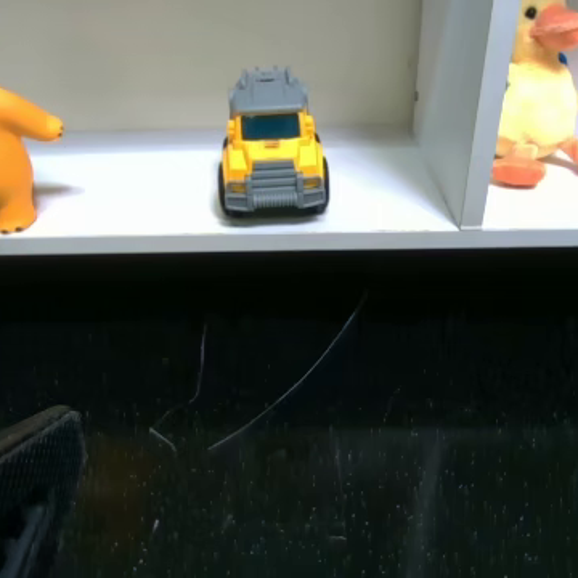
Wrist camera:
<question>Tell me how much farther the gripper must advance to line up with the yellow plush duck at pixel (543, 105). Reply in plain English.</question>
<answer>The forward distance from the fingertips along the gripper's axis to the yellow plush duck at pixel (543, 105) is 29.1 cm.</answer>
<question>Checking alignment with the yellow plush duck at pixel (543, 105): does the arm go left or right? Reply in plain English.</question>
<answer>Measured against the claw, the yellow plush duck at pixel (543, 105) lies right.</answer>
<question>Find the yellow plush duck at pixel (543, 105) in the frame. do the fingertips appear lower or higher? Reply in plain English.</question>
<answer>In the frame, the fingertips appear lower than the yellow plush duck at pixel (543, 105).</answer>
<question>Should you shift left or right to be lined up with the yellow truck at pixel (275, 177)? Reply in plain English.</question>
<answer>To center on the yellow truck at pixel (275, 177), the arm must translate left.</answer>
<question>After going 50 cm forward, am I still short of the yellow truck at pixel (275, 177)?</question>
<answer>no</answer>
